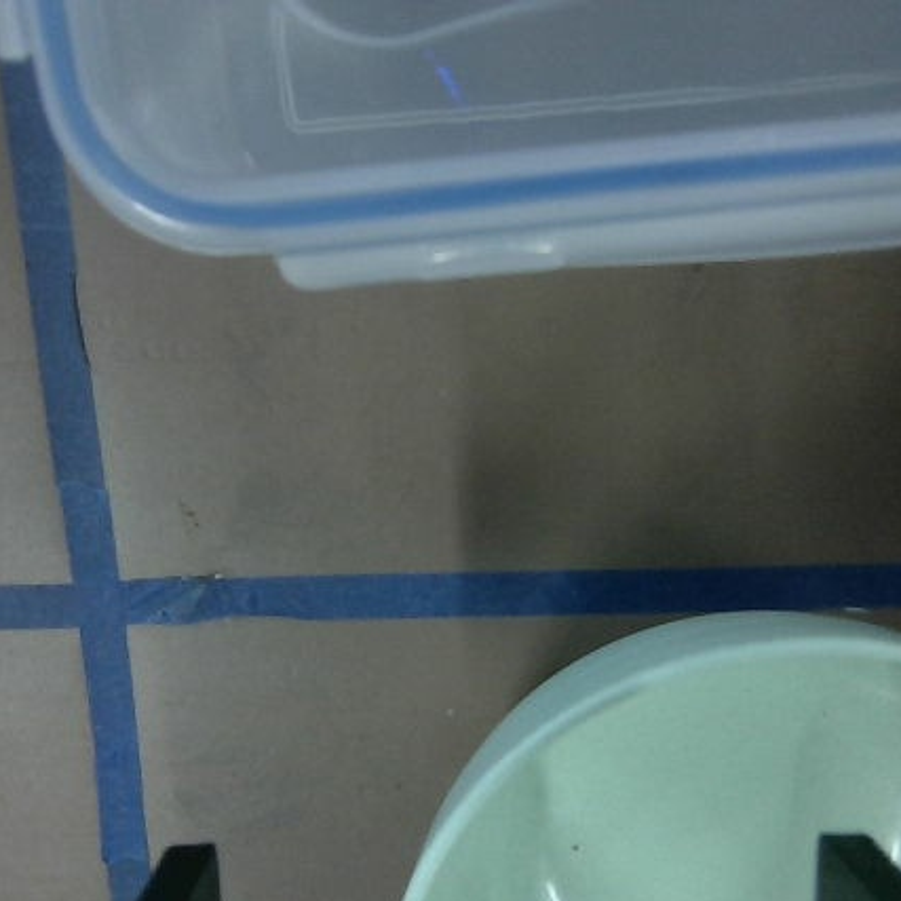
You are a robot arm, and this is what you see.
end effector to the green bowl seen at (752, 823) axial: 5 centimetres
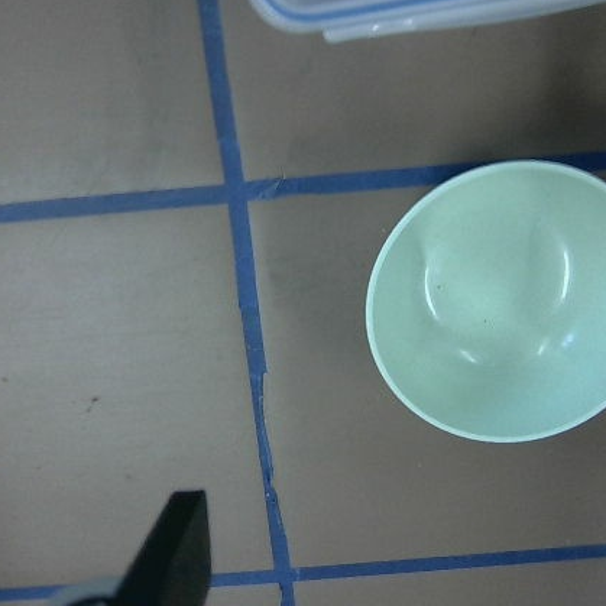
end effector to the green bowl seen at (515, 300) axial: 20 centimetres
